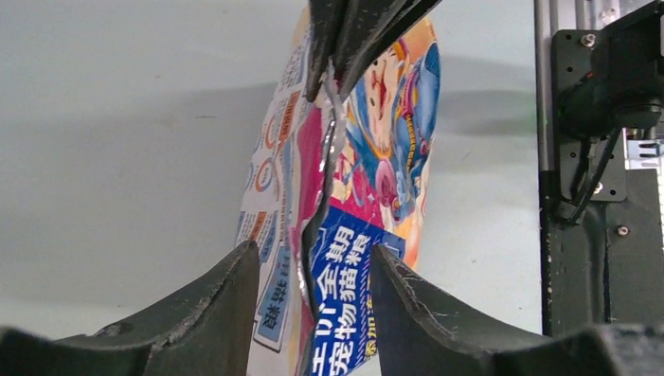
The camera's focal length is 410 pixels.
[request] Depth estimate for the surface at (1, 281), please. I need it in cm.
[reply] 46.1
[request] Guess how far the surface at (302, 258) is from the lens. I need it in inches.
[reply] 5.8
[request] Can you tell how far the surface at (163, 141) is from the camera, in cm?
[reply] 48.7
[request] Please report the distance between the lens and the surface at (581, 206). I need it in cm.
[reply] 43.8
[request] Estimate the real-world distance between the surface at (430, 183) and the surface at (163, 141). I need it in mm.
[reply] 320
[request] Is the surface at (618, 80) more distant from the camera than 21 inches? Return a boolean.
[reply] false
